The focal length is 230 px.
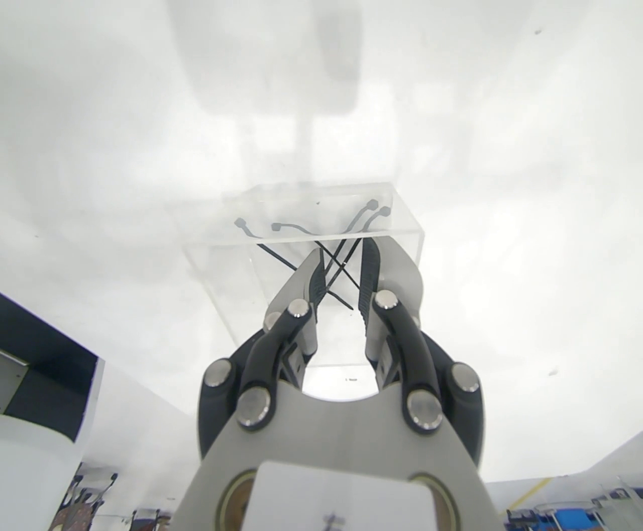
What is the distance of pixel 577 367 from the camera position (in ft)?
0.75

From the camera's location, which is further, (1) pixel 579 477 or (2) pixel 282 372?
(1) pixel 579 477

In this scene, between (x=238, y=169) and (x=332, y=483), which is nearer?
(x=332, y=483)

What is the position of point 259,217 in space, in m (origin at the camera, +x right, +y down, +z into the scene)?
(-0.046, -0.017, 0.127)

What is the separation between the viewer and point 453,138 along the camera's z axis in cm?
10.6

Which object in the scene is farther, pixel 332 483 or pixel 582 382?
pixel 582 382

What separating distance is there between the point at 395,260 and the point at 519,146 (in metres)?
0.08

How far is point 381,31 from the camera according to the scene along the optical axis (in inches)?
3.36

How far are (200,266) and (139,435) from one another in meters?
2.94

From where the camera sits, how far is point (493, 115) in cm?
10.1

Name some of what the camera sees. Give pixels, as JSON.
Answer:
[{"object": "clear box", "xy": [405, 227]}, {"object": "crossed zip ties", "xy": [372, 204]}]

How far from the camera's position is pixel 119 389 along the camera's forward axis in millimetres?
1569

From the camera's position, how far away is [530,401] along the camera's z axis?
0.27m

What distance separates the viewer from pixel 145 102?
0.313 feet

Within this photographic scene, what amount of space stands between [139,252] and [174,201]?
4.7 centimetres

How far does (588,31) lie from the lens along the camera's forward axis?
8.6 cm

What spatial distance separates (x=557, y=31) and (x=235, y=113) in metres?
0.13

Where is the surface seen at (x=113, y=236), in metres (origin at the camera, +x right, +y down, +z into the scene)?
(-0.132, -0.007, 0.130)
